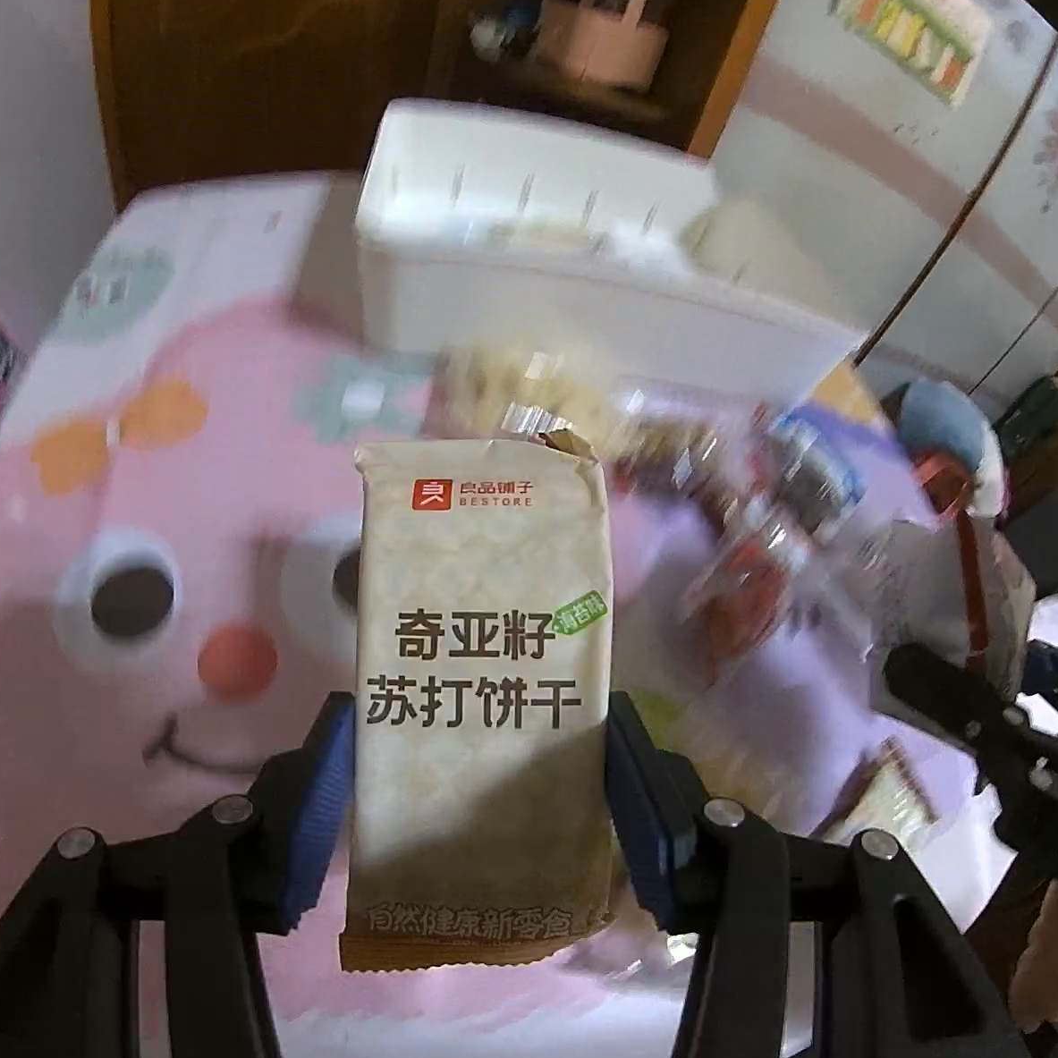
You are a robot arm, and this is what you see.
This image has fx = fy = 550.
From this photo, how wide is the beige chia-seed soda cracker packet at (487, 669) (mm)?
52mm
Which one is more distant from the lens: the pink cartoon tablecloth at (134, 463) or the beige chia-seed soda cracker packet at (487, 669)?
The pink cartoon tablecloth
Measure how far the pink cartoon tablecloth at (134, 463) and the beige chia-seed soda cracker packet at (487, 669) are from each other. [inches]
8.7in
